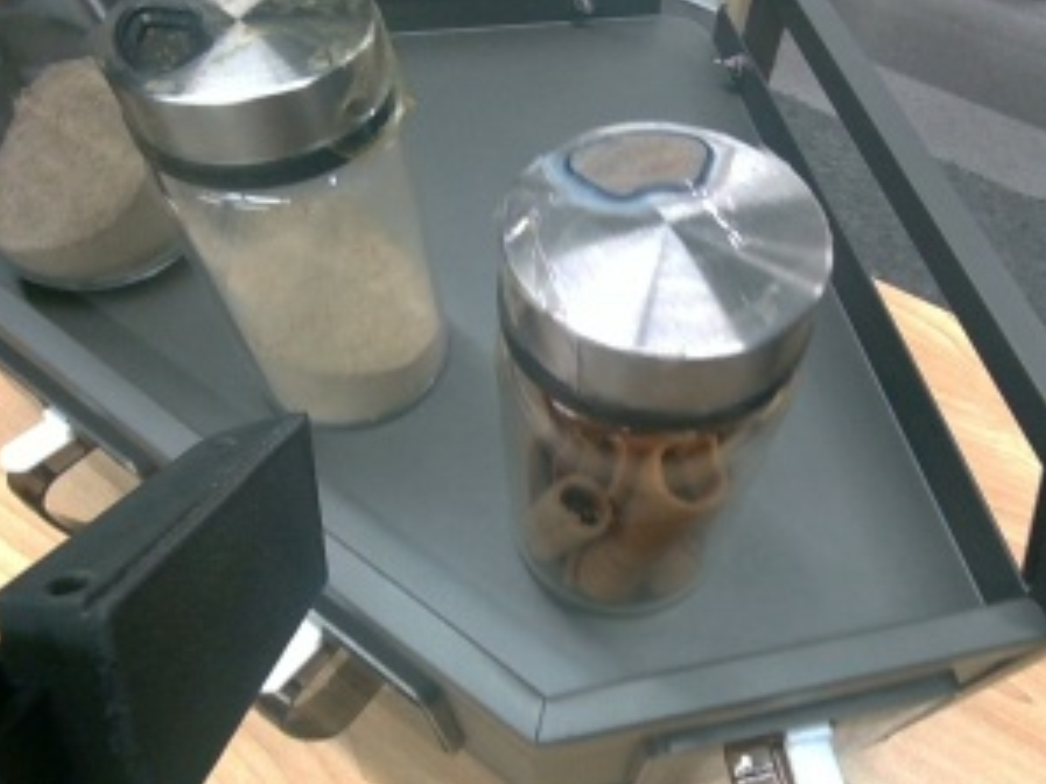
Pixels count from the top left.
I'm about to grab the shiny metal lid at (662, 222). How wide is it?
I'd estimate 5.0 centimetres.

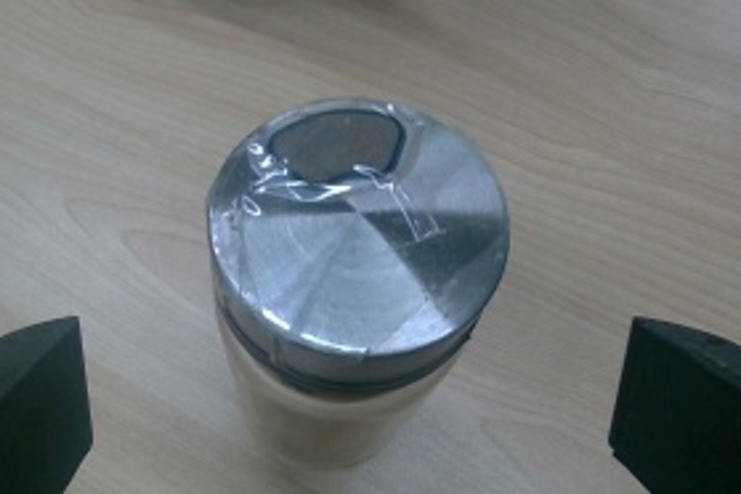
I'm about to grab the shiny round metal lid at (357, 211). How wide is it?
I'd estimate 5.0 centimetres.

